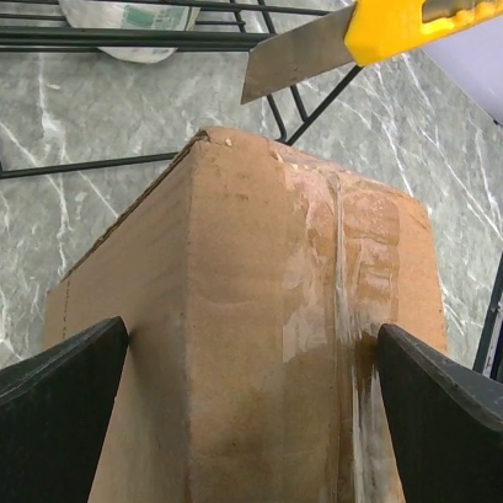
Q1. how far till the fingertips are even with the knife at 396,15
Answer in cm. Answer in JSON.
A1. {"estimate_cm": 3.2}

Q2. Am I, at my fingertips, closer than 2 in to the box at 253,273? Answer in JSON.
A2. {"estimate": true}

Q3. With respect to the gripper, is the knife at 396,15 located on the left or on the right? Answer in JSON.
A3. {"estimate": "right"}

